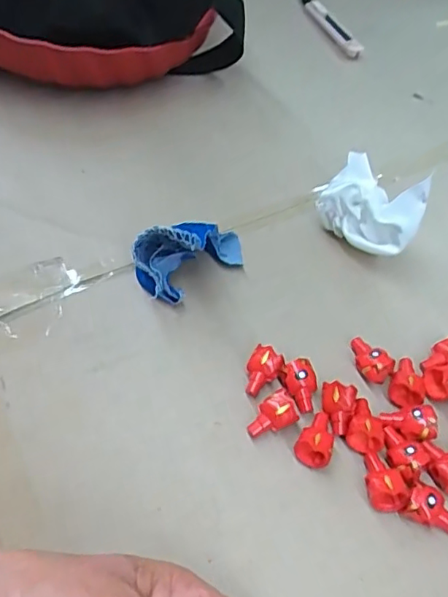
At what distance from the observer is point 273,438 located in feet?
0.889

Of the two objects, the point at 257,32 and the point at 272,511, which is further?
the point at 257,32

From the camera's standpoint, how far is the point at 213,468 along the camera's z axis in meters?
0.263

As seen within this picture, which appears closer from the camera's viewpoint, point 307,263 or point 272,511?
point 272,511

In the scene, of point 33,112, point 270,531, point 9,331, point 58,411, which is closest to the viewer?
point 270,531

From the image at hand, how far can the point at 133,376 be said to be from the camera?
11.42 inches

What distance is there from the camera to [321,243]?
356mm

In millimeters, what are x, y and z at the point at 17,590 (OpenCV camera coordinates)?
(-63, 89, 170)

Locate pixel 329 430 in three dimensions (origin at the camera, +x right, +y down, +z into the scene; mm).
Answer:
(50, 63, 271)

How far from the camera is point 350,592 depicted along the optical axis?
9.16 inches

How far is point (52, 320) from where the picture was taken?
314 millimetres

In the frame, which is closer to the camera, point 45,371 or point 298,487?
point 298,487

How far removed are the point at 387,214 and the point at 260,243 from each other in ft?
0.254

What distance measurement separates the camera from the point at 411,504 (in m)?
0.242

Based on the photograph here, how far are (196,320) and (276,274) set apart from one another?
0.192 feet

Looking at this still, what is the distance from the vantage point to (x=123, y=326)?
309 millimetres

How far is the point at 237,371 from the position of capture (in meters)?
0.291

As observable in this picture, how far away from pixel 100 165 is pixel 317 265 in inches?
6.91

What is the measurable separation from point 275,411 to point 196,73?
1.101ft

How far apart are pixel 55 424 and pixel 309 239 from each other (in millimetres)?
188

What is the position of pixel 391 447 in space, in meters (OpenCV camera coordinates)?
(0.077, 0.069, 0.263)

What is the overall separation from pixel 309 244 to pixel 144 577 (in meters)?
0.226

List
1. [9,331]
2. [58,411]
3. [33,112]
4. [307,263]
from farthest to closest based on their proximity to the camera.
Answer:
[33,112] > [307,263] > [9,331] > [58,411]
